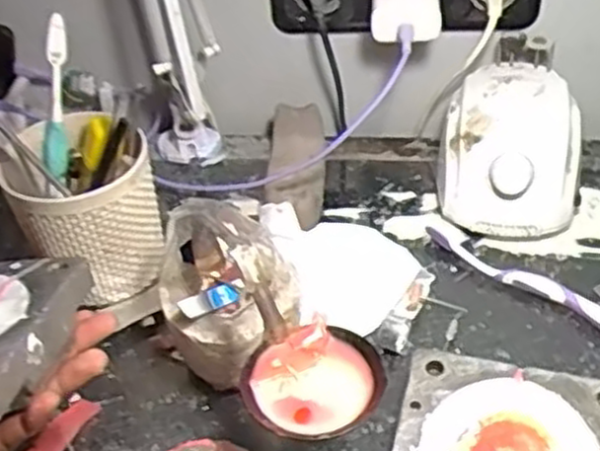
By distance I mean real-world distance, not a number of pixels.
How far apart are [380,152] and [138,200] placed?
0.810ft

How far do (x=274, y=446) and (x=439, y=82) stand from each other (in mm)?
364

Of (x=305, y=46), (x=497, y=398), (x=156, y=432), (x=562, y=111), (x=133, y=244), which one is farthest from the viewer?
(x=305, y=46)

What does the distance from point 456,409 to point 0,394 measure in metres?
0.244

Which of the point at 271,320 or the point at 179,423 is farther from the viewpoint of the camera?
the point at 179,423

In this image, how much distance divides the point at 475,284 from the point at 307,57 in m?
0.252

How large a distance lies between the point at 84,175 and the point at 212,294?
0.480 ft

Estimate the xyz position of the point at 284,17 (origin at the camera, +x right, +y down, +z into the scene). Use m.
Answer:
(-0.012, -0.172, 0.654)

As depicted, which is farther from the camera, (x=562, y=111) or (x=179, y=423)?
(x=562, y=111)

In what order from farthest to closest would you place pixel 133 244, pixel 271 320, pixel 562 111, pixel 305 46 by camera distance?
1. pixel 305 46
2. pixel 562 111
3. pixel 133 244
4. pixel 271 320

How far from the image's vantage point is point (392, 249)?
1.853 feet

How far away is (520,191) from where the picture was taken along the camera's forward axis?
1.894 feet

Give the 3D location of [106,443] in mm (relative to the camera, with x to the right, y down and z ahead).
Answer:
(-120, 135, 487)

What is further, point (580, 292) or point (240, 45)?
point (240, 45)

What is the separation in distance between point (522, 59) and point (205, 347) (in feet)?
1.187

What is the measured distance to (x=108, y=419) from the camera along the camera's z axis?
19.73 inches

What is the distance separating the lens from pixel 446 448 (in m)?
0.429

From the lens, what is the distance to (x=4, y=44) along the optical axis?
0.670m

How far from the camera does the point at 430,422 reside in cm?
44.2

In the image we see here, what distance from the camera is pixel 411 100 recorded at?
27.68 inches

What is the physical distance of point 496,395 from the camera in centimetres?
44.9

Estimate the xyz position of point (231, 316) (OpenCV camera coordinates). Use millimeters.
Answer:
(-42, 55, 479)

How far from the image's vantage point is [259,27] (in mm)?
673
